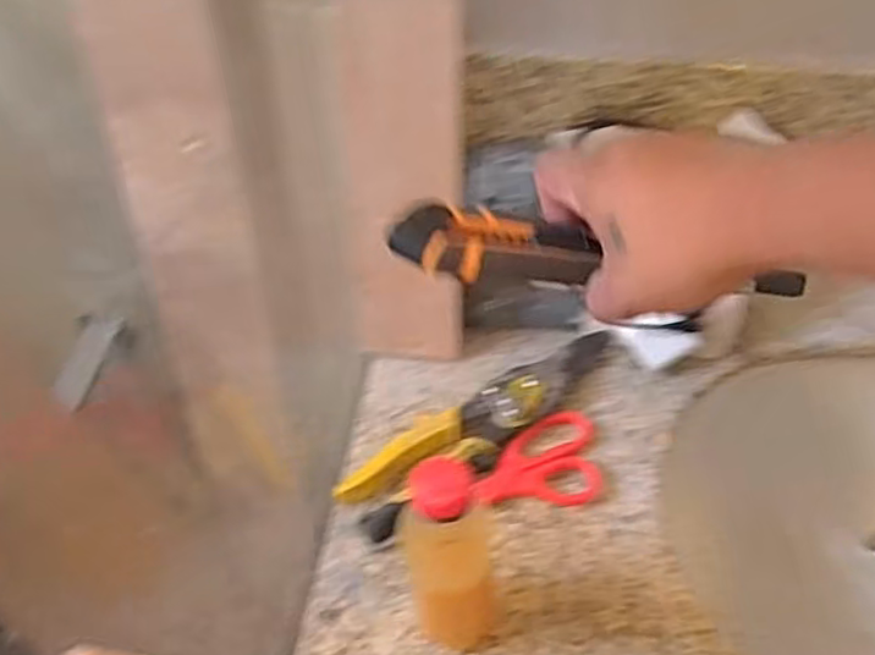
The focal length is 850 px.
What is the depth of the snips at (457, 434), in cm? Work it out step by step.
Edges: (352, 504), (607, 331)
True span ≈ 22.8 cm
Span in the image = √((607 - 352)² + (504 - 331)²) = 308 px
Distance = focal length × true span / span in the image = 850 × 22.8 / 308 = 62.9 cm
